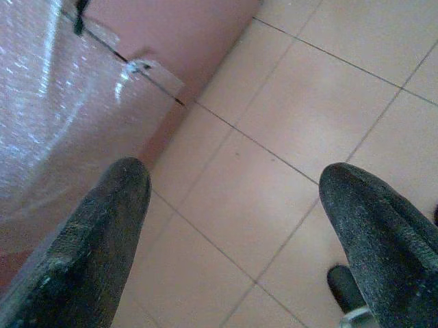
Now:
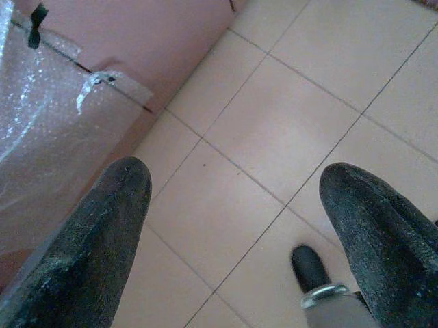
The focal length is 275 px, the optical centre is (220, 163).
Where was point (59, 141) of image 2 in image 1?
[99, 131]
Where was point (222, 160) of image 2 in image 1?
[255, 148]
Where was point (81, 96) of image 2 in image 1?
[119, 85]
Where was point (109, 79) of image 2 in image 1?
[144, 67]
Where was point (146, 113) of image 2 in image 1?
[178, 105]
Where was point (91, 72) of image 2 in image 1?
[128, 61]
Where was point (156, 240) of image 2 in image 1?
[192, 231]
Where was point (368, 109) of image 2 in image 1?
[408, 83]
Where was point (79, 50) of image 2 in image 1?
[117, 39]
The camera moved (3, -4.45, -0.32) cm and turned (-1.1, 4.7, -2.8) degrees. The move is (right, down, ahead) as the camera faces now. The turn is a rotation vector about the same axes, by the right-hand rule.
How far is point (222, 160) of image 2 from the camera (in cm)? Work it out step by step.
In image 1: (255, 148)
Lens distortion: small
Without the rotation = (255, 148) rotated by (1.1, -4.7, 2.8) degrees = (233, 144)
Shift in y = 144 - 160 = -16 px
Pixels from centre = 144 - 163 = -19 px
Depth = (focal length * move down - pixels from centre * move ahead) / shift = (275 * (-4.45) - (-19) * (-0.32)) / (-16) = (-1223.75 - 6.08) / (-16) = -1229.83 / (-16) = 76.9 cm
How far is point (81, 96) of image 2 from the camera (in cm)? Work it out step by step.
In image 1: (119, 85)
Lens distortion: small
Without the rotation = (119, 85) rotated by (1.1, -4.7, 2.8) degrees = (96, 71)
Shift in y = 71 - 96 = -25 px
Pixels from centre = 71 - 163 = -92 px
Depth = (focal length * move down - pixels from centre * move ahead) / shift = (275 * (-4.45) - (-92) * (-0.32)) / (-25) = (-1223.75 - 29.44) / (-25) = -1253.19 / (-25) = 50.1 cm
